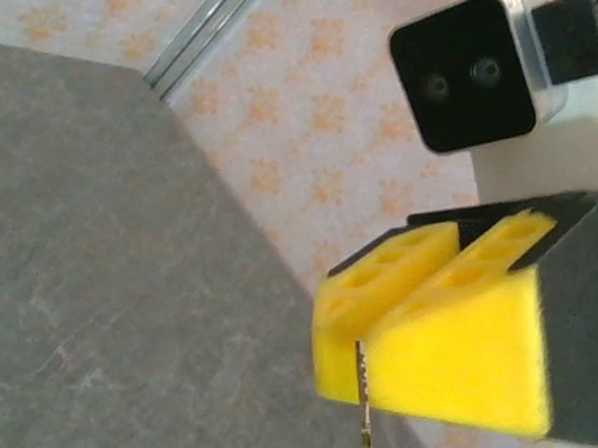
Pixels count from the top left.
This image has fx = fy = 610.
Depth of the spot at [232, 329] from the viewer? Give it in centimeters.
63.1 cm, roughly.

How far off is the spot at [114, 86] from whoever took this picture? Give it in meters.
Roughly 0.790 m.

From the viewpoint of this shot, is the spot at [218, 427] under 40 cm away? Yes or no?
no

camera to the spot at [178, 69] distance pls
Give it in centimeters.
Around 87.0 cm.

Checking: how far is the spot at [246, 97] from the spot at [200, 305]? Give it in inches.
Best guess: 13.5 in.

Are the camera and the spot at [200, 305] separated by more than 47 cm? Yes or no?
yes

